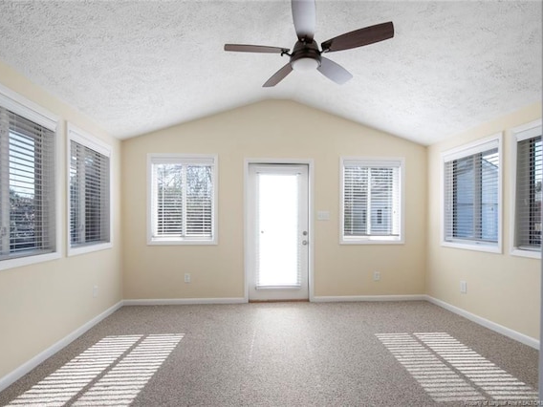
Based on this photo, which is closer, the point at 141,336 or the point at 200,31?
the point at 200,31

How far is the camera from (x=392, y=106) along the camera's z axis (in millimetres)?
3951

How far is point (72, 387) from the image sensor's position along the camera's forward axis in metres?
2.30

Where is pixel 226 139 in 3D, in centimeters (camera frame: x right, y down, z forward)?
(-66, -92, 457)

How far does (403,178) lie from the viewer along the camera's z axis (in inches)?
190

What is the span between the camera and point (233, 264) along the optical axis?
14.9ft

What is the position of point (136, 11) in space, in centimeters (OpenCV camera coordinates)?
(-94, -133, 218)

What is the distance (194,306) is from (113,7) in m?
3.57

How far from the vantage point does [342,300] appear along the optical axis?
467 cm

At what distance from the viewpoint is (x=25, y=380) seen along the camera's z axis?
2365 millimetres

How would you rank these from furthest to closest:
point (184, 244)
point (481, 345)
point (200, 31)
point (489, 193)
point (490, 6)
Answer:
point (184, 244) > point (489, 193) > point (481, 345) > point (200, 31) > point (490, 6)

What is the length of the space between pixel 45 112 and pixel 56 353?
2182mm

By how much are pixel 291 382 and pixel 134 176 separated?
11.2ft

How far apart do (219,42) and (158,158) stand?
2172mm

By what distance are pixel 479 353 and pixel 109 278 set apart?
4.12 m

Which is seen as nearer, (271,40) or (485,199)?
(271,40)

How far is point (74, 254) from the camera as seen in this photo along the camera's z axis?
319 cm

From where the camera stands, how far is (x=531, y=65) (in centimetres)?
266

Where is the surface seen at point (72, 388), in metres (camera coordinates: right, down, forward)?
(-1.46, 1.36, 2.29)

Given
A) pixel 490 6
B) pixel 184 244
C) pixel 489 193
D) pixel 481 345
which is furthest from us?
pixel 184 244

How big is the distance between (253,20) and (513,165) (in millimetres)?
2957

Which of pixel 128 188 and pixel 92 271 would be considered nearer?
pixel 92 271

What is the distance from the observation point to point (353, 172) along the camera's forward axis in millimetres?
4814
